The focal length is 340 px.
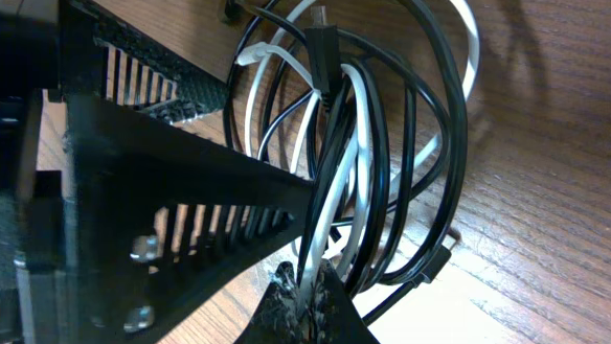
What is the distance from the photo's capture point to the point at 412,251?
0.481 feet

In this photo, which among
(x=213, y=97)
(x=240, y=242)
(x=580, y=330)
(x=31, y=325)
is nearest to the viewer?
(x=31, y=325)

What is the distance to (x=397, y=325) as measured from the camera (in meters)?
0.155

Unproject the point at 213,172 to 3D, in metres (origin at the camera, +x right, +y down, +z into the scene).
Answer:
(-0.022, 0.000, 0.079)

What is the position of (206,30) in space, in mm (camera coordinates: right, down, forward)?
(-56, -80, 192)

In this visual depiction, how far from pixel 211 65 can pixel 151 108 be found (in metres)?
0.053

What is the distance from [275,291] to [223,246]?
25 mm

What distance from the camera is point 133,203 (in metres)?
0.064

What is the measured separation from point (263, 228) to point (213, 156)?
0.033 m

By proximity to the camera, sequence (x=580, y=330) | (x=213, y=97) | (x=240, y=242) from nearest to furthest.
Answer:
(x=240, y=242) → (x=580, y=330) → (x=213, y=97)

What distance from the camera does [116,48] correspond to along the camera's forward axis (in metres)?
0.138

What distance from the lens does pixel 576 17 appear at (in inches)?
4.31

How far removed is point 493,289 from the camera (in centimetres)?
13.2

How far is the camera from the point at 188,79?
160 millimetres

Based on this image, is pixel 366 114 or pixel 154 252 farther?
pixel 366 114

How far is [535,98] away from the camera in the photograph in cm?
11.8

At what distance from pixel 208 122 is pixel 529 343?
18.6 centimetres

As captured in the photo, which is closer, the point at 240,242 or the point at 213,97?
the point at 240,242

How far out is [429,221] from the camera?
141mm

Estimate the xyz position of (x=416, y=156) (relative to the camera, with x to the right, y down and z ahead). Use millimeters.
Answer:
(45, -6, 139)

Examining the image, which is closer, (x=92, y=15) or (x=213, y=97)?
(x=92, y=15)

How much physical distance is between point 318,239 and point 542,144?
87 millimetres

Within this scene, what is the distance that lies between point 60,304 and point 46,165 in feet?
1.089
